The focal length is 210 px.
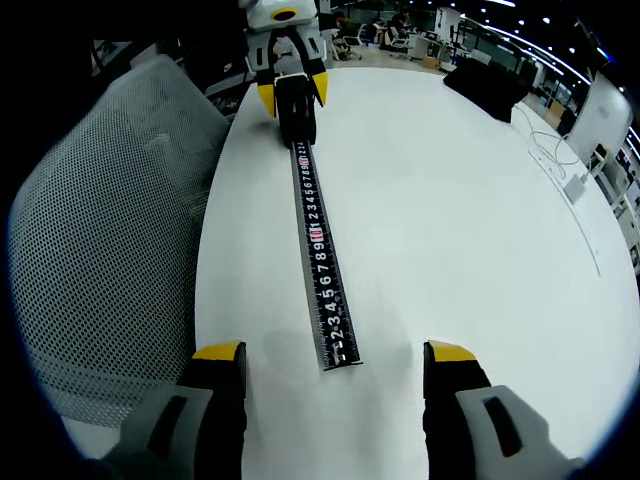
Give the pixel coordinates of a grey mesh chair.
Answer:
(111, 230)

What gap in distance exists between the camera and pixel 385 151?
0.238m

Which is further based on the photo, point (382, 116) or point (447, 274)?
point (382, 116)

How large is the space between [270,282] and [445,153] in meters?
0.267

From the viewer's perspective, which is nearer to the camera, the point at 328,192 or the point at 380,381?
the point at 380,381

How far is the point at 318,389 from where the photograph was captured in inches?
4.91

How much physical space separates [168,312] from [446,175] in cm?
32.9

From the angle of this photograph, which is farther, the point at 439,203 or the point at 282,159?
the point at 282,159

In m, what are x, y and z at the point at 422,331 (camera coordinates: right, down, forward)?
(0.071, 0.064, 0.139)

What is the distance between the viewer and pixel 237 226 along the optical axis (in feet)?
0.643

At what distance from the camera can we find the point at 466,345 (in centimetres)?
12.9

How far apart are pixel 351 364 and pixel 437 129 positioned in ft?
1.117

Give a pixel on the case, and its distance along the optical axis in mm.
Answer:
(295, 112), 209 mm

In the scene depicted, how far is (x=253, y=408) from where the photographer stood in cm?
11.7

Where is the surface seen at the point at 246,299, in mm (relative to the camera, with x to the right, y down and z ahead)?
(-66, 43, 160)

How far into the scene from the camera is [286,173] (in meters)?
0.227

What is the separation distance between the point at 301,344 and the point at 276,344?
1.9cm

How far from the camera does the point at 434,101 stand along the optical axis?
0.331 m

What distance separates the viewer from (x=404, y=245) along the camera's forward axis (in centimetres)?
17.5
